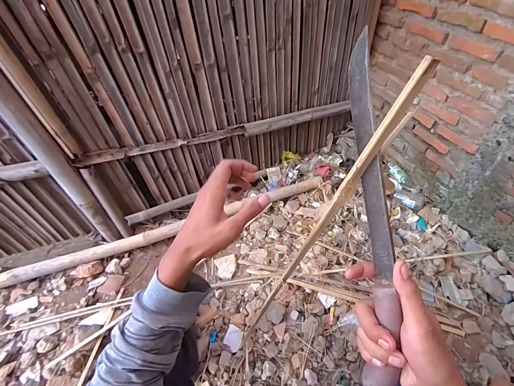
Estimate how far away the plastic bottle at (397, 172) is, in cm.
151.8
